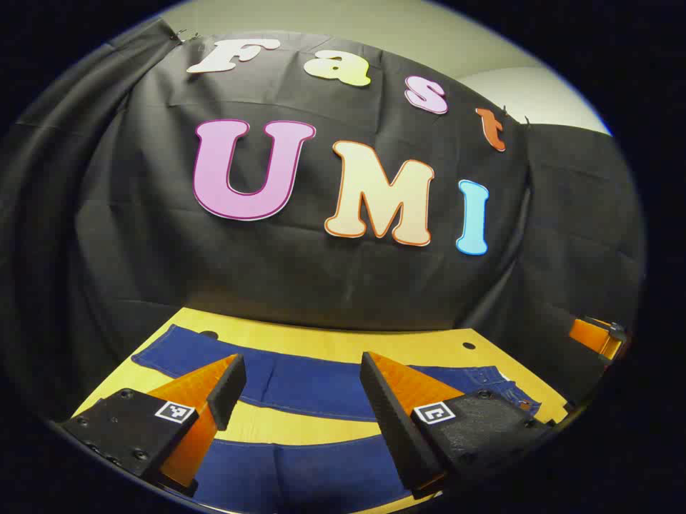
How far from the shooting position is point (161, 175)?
0.51 metres

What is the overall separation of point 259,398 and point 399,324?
51.4 cm

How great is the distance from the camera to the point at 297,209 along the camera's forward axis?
58.6cm

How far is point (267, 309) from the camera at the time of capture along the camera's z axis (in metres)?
0.62

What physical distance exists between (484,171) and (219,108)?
943 mm

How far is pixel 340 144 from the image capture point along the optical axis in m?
0.57

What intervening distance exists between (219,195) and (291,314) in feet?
1.45

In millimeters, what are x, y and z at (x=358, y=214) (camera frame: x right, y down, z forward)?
(43, -128, 600)

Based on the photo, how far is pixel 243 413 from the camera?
0.810ft

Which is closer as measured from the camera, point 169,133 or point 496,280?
point 169,133

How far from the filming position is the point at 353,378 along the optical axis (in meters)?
0.39

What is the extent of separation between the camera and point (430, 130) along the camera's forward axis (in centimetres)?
63.0

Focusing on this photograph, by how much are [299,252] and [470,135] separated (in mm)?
819

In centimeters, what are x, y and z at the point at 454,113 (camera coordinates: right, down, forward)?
(46.9, -62.4, 64.3)

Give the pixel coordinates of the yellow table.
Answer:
(342, 346)

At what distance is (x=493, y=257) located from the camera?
73.4 centimetres

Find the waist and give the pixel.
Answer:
[496,378]
